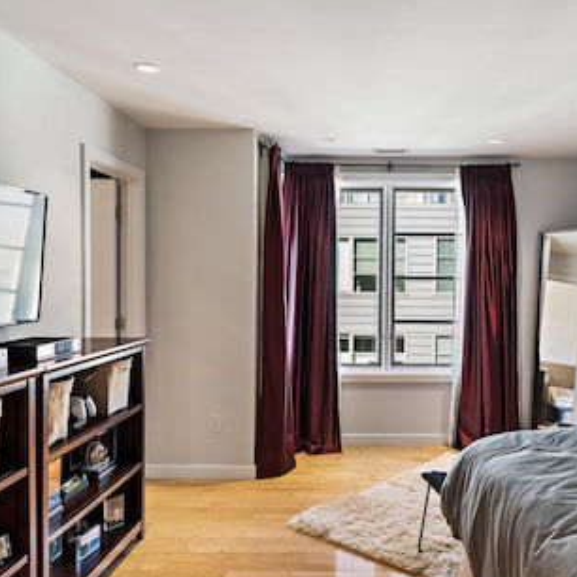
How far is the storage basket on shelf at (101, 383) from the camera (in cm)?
265.4
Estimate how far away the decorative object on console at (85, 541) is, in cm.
253.7
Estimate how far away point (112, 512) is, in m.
2.836
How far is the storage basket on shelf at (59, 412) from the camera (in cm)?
219.3
